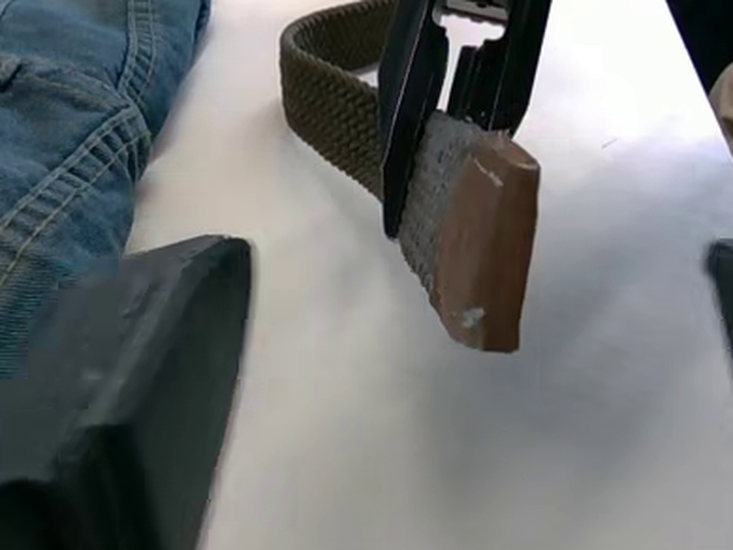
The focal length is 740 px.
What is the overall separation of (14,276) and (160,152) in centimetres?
10.4

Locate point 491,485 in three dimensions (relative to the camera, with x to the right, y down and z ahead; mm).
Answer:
(31, 51, 180)

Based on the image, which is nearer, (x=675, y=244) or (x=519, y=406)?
(x=519, y=406)

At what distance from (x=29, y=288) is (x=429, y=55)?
4.42 inches

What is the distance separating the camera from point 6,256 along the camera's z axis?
0.182m

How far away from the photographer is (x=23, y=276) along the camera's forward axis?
0.180 metres

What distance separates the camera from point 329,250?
0.242m

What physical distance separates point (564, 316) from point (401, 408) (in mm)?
65

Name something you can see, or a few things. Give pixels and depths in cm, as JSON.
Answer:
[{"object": "braided belt", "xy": [467, 214], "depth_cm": 13.2}]

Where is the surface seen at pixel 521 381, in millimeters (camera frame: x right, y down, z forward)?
(44, 30, 207)

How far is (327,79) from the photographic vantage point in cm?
24.5

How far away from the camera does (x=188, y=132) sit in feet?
0.930

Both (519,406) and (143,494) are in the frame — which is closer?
(143,494)

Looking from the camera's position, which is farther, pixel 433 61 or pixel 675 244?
pixel 675 244

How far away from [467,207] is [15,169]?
136 millimetres

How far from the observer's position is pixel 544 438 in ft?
0.631

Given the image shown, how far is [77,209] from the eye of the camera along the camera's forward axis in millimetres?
204

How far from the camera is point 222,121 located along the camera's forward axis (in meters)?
0.291
